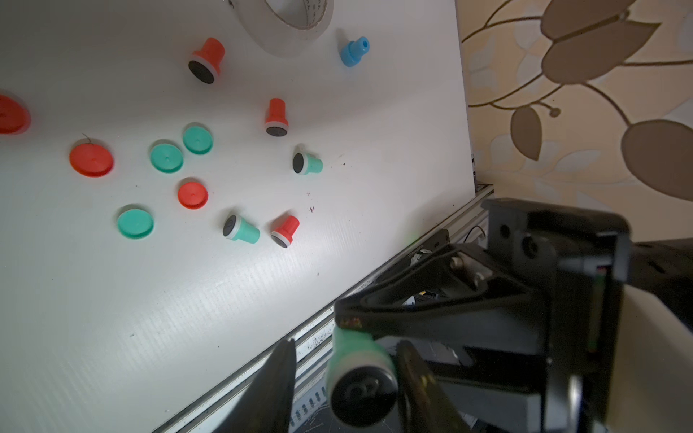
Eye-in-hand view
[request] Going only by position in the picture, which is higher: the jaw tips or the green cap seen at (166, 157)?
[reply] the green cap seen at (166, 157)
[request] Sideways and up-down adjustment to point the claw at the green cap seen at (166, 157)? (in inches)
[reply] 6.8 in to the left; 1.2 in up
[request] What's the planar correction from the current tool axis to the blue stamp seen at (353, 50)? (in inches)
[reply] 0.4 in to the right; 5.0 in up
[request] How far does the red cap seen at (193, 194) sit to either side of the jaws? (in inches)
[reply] 6.2 in to the left
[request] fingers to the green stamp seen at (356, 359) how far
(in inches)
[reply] 0.5 in
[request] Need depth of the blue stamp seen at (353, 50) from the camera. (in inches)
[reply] 12.4 in
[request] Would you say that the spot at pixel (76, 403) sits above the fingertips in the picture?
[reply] no
